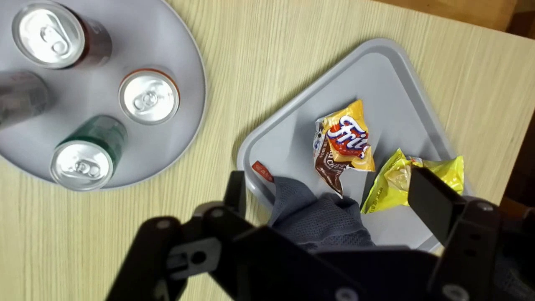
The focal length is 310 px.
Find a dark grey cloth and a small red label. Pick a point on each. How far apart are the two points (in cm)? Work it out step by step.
Dark grey cloth: at (318, 222), depth ≈ 45.1 cm
Small red label: at (259, 167), depth ≈ 45.8 cm
Offset across the image ≈ 11.8 cm
Depth offset = 45.8 − 45.1 = 0.7 cm
Straight-line distance = √(offset across the image² + depth offset²) = √(11.8² + 0.7²) = 11.8 cm
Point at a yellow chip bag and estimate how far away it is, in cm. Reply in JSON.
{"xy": [389, 191], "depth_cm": 48.4}
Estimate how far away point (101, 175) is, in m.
0.303
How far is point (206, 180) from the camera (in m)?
0.447
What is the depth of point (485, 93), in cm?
53.0
